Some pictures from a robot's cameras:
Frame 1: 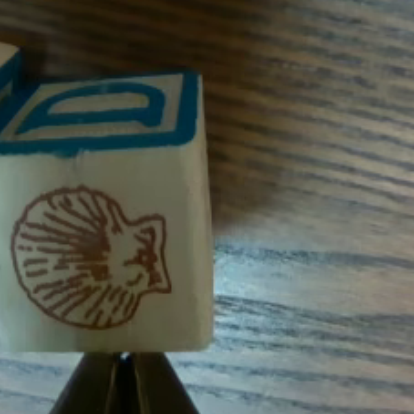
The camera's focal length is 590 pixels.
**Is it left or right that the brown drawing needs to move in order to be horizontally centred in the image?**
right

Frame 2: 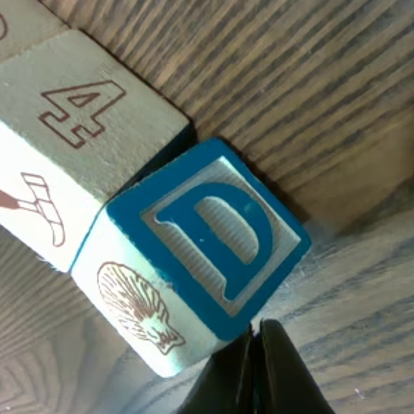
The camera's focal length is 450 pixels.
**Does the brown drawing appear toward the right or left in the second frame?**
left

